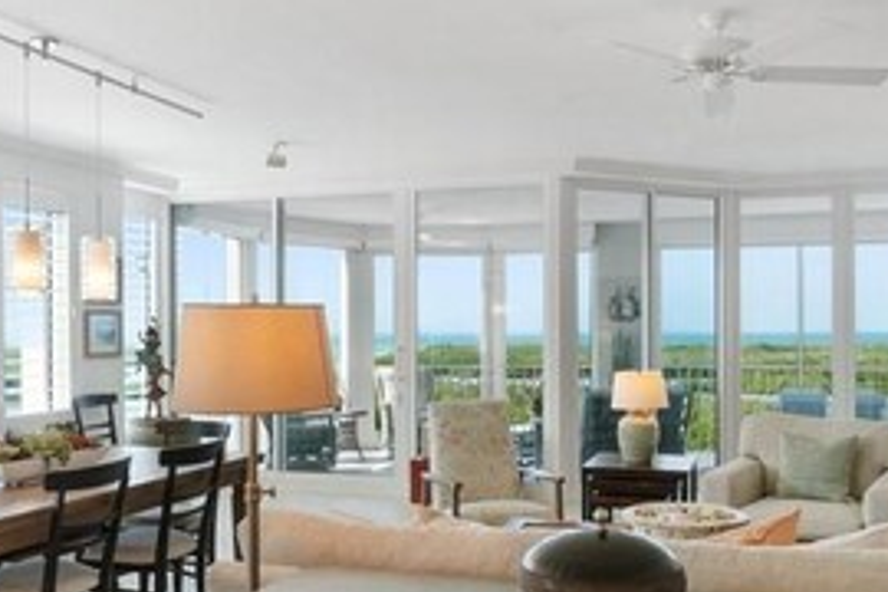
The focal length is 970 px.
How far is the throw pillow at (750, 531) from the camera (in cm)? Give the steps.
Endpoints: (710, 539), (801, 519)
True span ≈ 29.0 cm
Span in the image = √((801 - 710)² + (539 - 519)²) = 93 px
Distance = focal length · true span / span in the image = 970 · 29.0 / 93 = 302.5 cm
